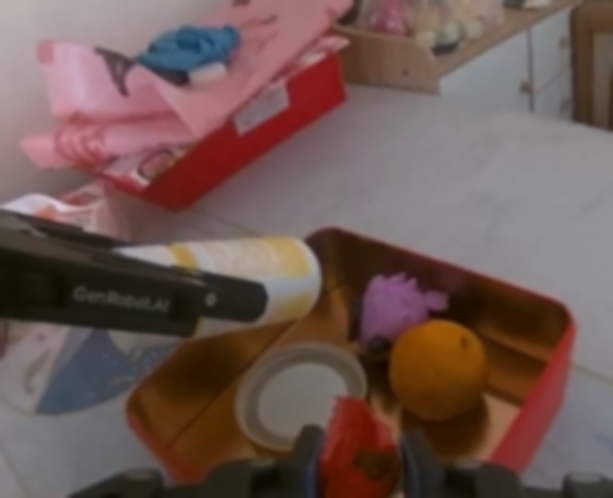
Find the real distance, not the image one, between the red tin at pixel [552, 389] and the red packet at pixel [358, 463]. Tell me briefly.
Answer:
Approximately 170 mm.
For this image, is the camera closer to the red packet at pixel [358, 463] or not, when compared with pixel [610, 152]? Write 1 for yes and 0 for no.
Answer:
1
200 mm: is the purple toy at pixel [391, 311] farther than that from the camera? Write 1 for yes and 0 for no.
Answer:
1
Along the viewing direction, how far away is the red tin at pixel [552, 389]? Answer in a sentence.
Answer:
It's about 243 mm away.
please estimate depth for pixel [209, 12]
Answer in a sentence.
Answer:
The depth is 747 mm.
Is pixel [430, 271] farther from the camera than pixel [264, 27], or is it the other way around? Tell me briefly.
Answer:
Pixel [264, 27], I'd say.
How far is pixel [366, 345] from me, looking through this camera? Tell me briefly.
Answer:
Depth: 304 mm.
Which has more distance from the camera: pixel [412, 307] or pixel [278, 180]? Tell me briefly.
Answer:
pixel [278, 180]
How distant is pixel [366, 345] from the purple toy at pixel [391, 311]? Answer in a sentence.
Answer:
That's roughly 24 mm.
